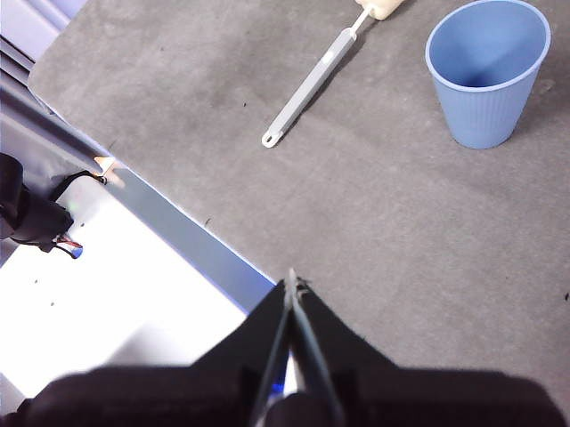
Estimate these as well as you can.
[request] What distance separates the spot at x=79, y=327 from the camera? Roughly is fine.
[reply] 46 cm
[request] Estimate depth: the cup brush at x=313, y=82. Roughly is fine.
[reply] 46 cm
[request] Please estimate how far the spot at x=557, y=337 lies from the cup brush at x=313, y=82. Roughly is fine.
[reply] 34 cm
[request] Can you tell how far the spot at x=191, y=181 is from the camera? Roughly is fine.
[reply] 49 cm
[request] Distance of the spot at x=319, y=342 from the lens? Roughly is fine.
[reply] 9 cm
